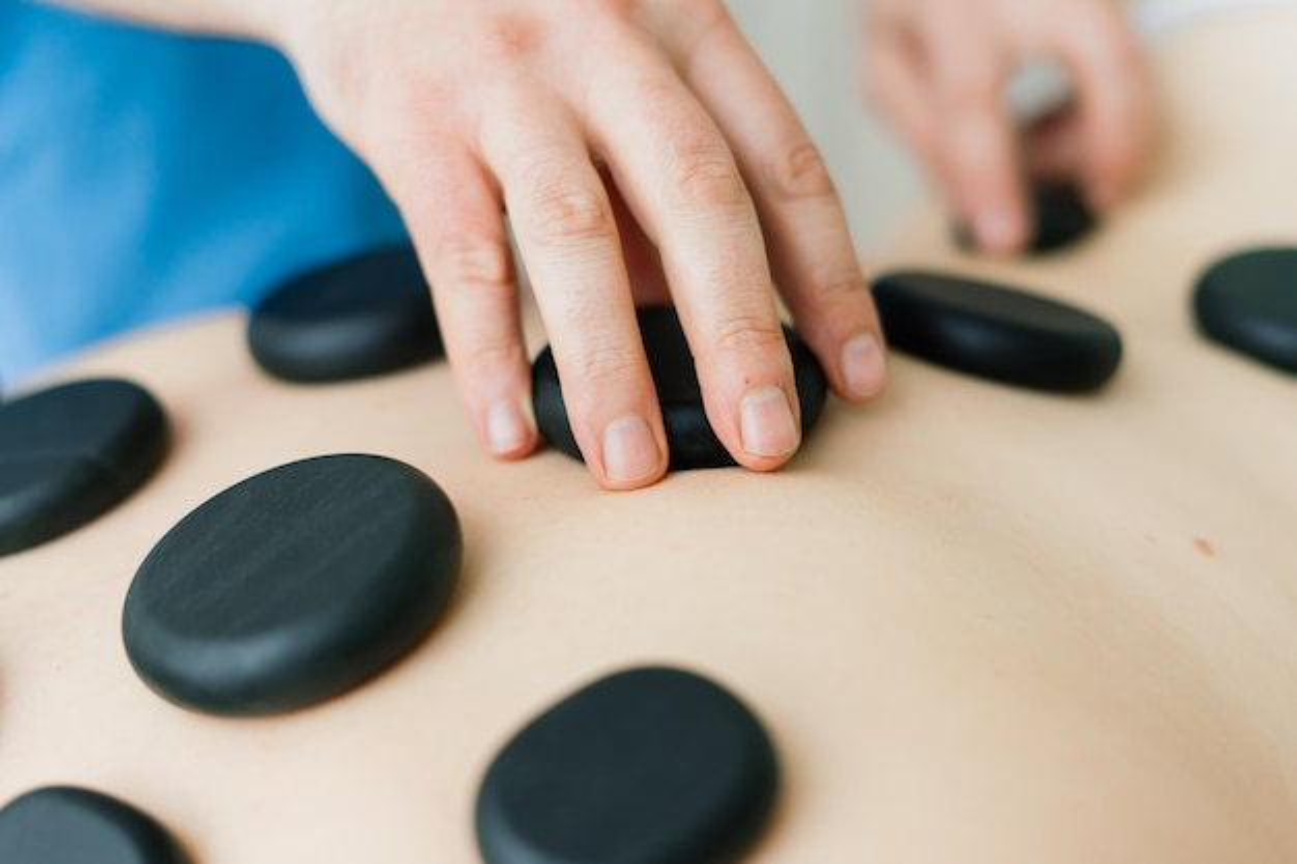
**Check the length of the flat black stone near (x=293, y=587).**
7.3cm

